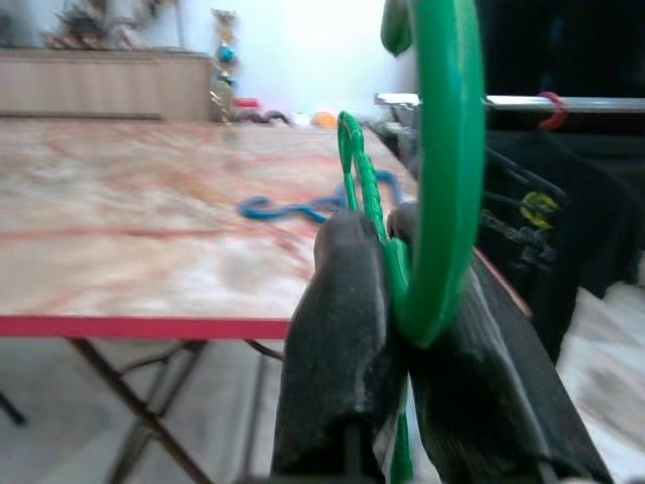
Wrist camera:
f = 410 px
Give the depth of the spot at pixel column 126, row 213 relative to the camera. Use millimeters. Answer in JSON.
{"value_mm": 450}

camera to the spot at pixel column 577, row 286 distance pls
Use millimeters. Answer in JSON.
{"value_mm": 822}

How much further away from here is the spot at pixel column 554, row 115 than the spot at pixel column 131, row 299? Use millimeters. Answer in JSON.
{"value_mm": 496}

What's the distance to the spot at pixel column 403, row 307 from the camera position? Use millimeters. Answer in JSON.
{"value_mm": 60}

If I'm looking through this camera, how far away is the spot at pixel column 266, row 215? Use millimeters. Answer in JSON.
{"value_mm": 448}

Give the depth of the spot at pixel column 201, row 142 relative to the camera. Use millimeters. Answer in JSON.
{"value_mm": 829}

